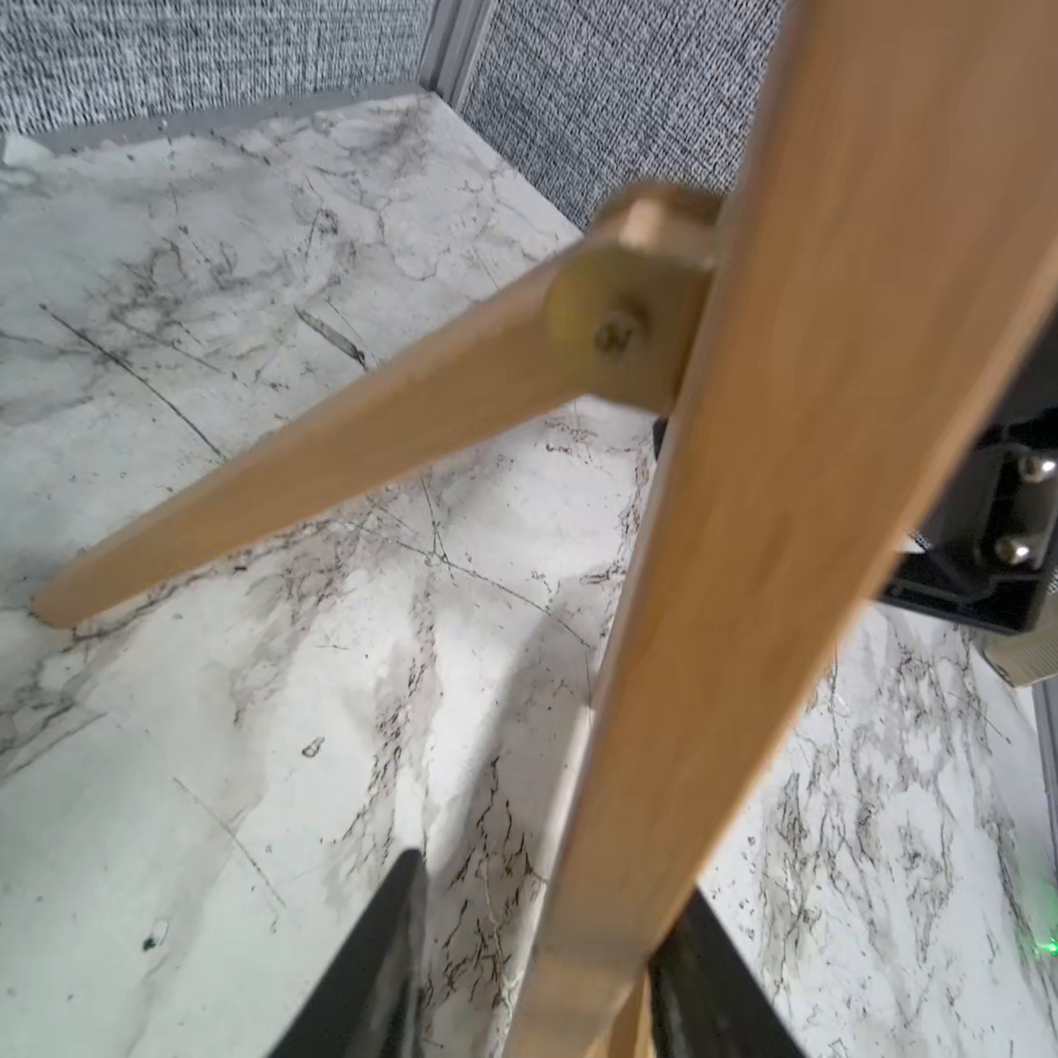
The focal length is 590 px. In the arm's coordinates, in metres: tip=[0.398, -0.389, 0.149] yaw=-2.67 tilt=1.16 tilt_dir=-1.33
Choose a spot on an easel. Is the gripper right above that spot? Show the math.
Easel: at (820, 317)
Spot straight below the gripper: (525, 873)
Offset right in the picture ≈ -0.022 m, after correcting for the viewing angle (in raw pixels, the point is right of the landing spot)
Offset up in the picture ≈ 0.017 m
Picture right, in the arm's axes = (cos(yaw), sin(yaw)) = (cos(-2.67), sin(-2.67)) = (-0.891, -0.454)
Picture up, in the arm's axes = (-sin(yaw), cos(yaw)) = (0.454, -0.891)
Move = offset right * picture right + offset up * picture up = -0.022 * (-0.891, -0.454) + 0.017 * (0.454, -0.891) = (0.027, -0.005) m
Goal = tip + move = (0.398, -0.389) + (0.027, -0.005) = (0.425, -0.394) m
Distance to move = sqrt(0.027^2 + (-0.005)^2) = 0.027 m
Lined up (within 0.02 m)? 0.027 >= 0.02, so no
